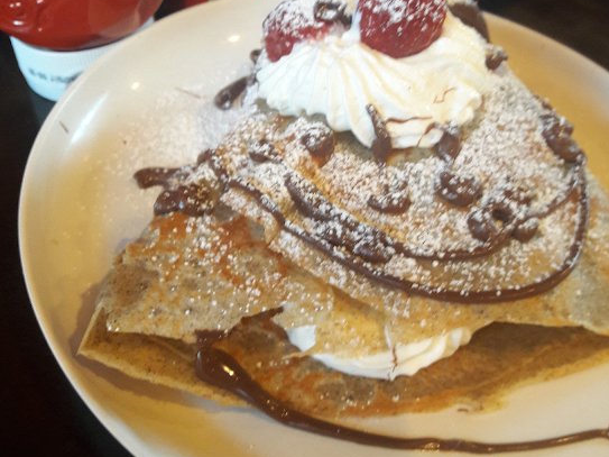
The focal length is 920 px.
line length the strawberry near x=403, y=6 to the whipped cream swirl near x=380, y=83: 2.9 cm
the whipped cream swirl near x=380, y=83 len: 8.1 cm
